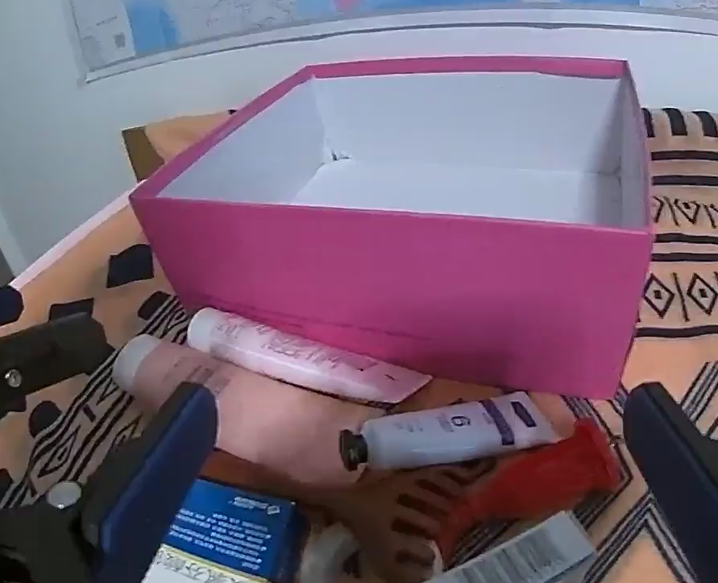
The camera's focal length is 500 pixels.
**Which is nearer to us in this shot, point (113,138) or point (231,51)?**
Point (231,51) is in front.

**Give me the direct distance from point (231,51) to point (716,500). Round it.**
Roughly 60cm.

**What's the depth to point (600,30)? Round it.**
Around 34cm.

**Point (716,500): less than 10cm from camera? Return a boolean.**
True

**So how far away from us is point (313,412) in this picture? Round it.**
It's roughly 25cm from the lens.

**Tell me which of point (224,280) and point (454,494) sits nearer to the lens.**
Point (454,494), by the look of it.

